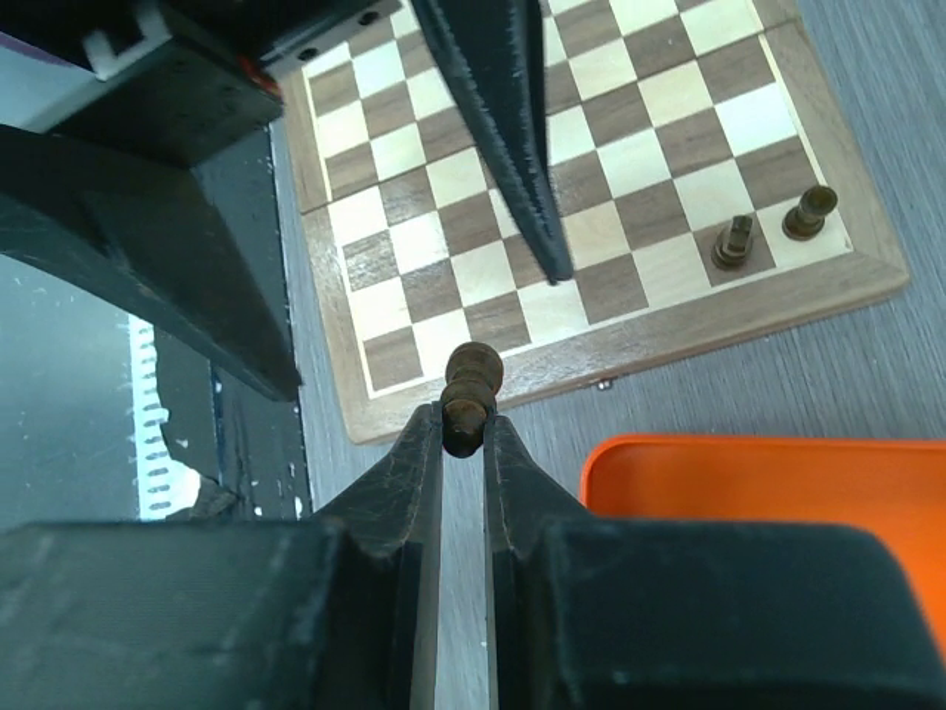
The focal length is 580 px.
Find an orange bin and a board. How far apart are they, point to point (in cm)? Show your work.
Orange bin: at (878, 487), depth ~ 26.7 cm
Board: at (695, 117), depth ~ 29.2 cm
Gap in the image plane ~ 19.7 cm
Depth gap = 29.2 - 26.7 = 2.5 cm
Straight-line distance = sqrt(gap in the image plane**2 + depth gap**2) = sqrt(19.7**2 + 2.5**2) = 19.9 cm
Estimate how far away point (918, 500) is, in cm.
26.2
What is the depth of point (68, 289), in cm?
42.4
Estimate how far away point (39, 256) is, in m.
0.131
